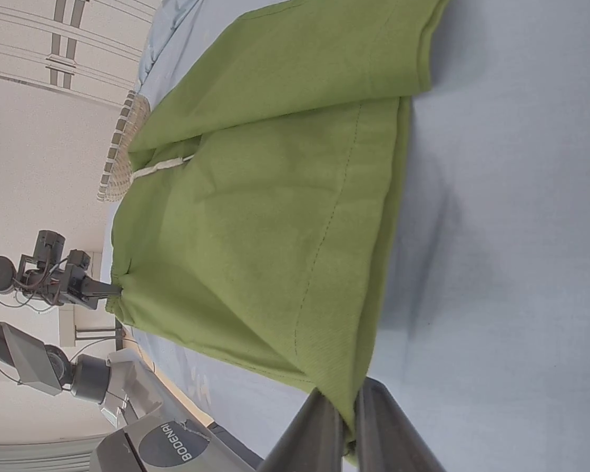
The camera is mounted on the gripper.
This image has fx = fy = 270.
Seen from the camera, the spot at (x=141, y=22) lies at a depth of 1254 millimetres.
From the lens, the spot at (x=396, y=363) is about 107 millimetres away.
Ranking the spot at (x=492, y=123) and the spot at (x=543, y=301) by depth, the farther comes out as the spot at (x=492, y=123).
